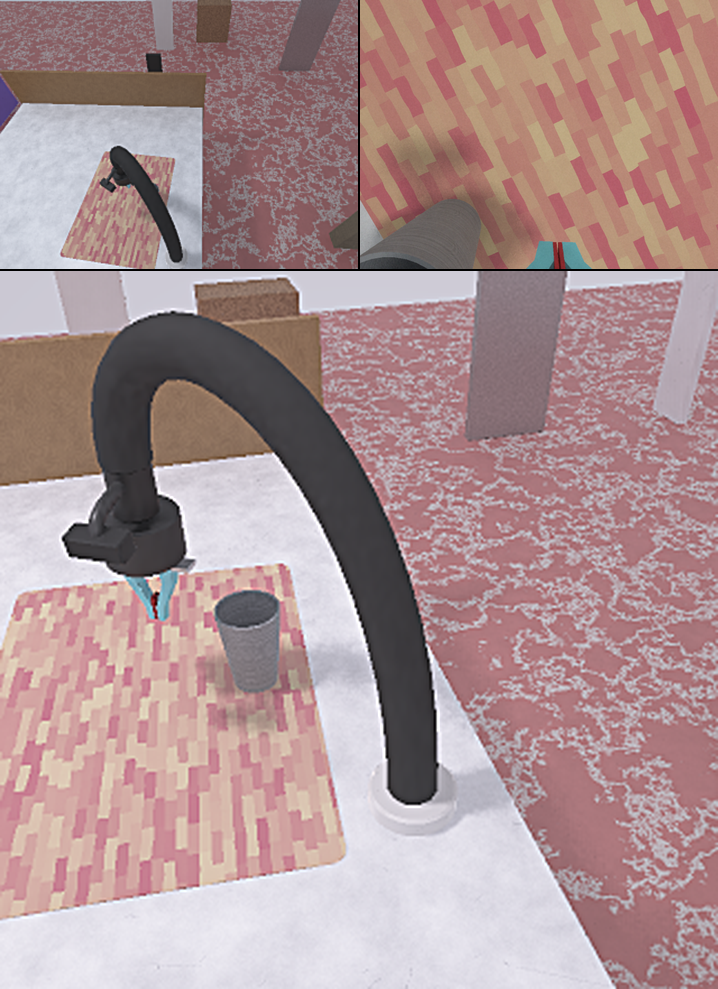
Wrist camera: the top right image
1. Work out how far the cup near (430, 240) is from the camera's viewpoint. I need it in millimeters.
159 millimetres
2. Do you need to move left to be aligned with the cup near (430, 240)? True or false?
True
